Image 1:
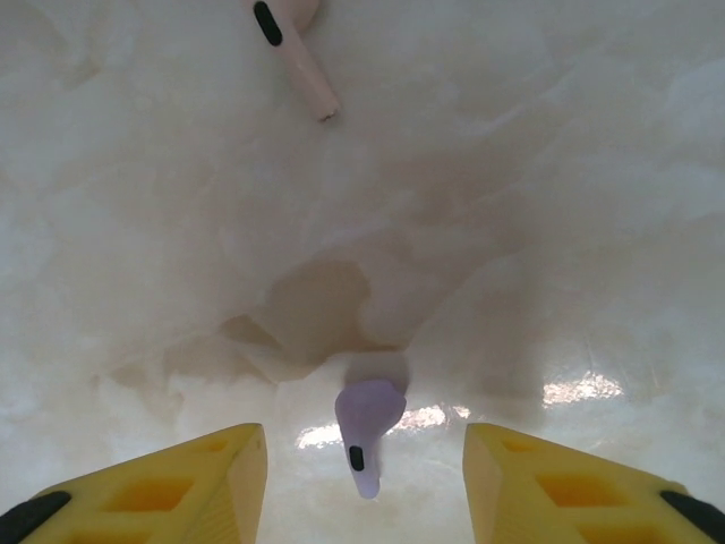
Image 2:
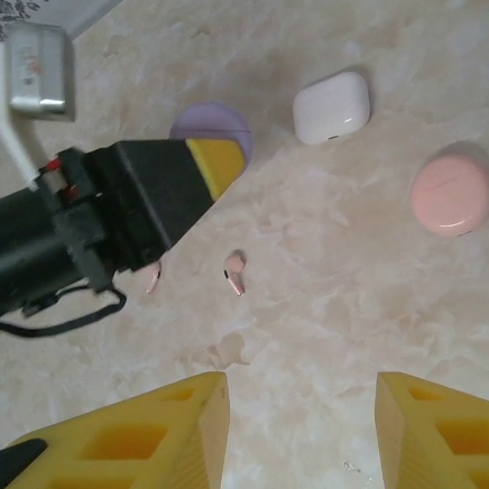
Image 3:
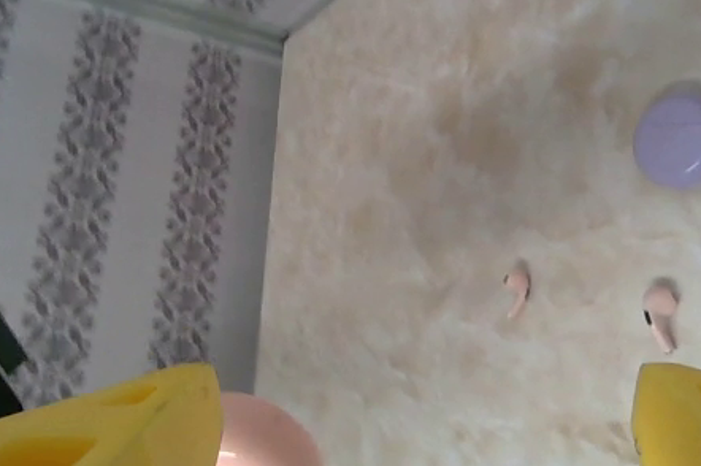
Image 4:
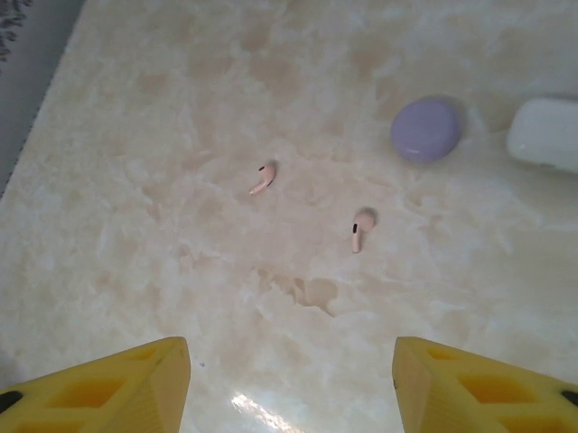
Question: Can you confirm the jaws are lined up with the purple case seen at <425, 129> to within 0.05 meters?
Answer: No.

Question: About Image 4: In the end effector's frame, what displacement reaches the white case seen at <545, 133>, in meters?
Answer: About 0.169 meters to the right, 0.023 meters up and 0.164 meters forward.

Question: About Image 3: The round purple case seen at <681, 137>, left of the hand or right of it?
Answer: Right for the round purple case seen at <681, 137>.

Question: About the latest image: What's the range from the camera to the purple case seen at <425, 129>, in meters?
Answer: About 0.265 meters from the camera.

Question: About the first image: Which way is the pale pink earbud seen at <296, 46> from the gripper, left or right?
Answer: It's left for the pale pink earbud seen at <296, 46>.

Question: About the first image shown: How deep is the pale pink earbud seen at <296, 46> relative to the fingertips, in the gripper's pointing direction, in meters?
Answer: 0.028 meters in the pointing direction.

